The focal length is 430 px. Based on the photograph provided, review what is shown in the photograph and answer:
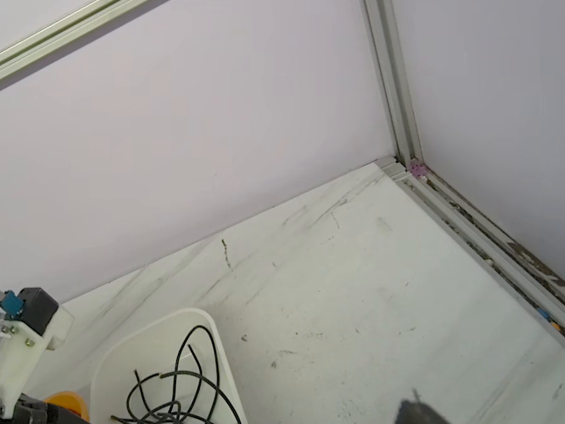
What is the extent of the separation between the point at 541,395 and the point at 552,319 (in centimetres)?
10.0

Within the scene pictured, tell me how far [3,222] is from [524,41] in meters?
0.729

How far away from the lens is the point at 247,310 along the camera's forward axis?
596 mm

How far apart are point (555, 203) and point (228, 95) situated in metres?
0.411

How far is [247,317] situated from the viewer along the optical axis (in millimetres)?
588

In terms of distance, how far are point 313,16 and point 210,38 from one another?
0.504 feet

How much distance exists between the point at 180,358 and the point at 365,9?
0.524m

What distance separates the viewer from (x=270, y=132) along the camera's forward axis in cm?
70.6

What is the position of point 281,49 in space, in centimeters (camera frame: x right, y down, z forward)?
(-0.5, -22.8, 64.5)

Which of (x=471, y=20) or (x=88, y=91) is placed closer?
(x=471, y=20)

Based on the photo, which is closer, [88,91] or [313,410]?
[313,410]

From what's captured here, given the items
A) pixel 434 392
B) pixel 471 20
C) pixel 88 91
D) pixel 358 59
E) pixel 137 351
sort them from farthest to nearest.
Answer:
pixel 358 59
pixel 88 91
pixel 137 351
pixel 471 20
pixel 434 392

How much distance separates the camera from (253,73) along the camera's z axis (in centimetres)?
64.9

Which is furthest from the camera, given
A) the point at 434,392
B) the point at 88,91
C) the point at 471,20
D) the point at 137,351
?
the point at 88,91

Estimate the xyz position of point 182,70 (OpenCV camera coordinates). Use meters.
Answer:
(-0.149, -0.197, 0.612)

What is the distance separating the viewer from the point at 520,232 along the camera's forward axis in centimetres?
60.8

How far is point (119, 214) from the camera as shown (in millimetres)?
699

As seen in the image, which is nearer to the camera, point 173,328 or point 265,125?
point 173,328

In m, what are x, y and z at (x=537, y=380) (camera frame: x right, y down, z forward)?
(0.213, 0.136, 0.449)

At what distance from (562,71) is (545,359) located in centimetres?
23.8

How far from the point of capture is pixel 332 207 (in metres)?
0.701

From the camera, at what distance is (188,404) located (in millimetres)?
509

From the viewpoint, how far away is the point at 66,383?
587mm
